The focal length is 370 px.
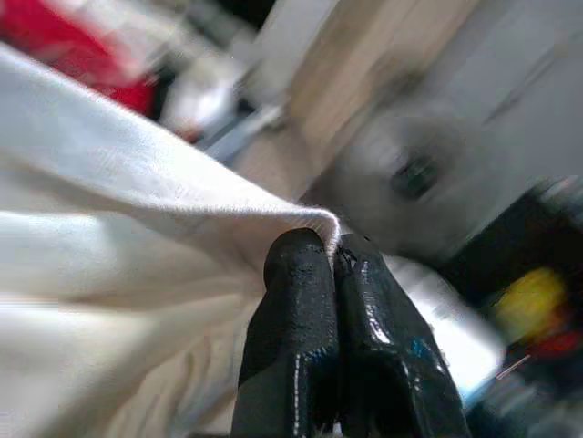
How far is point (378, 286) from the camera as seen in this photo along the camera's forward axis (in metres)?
0.07

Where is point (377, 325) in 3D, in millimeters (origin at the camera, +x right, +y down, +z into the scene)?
(14, 18, 62)

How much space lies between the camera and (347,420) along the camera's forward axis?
6.3 cm

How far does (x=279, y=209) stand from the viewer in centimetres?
8.7

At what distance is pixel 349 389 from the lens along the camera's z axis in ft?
0.20

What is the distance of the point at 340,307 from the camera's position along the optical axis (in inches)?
2.69

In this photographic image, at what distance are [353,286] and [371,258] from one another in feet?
0.03

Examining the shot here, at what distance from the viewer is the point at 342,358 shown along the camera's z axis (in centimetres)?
6.3

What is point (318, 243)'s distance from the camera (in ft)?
0.27

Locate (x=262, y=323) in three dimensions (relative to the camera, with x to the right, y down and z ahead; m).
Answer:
(-0.005, 0.018, 0.065)

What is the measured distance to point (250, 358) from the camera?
0.06 m

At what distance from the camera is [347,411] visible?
0.06 m

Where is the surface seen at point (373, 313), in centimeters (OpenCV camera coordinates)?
(1.4, 1.6, 6.4)
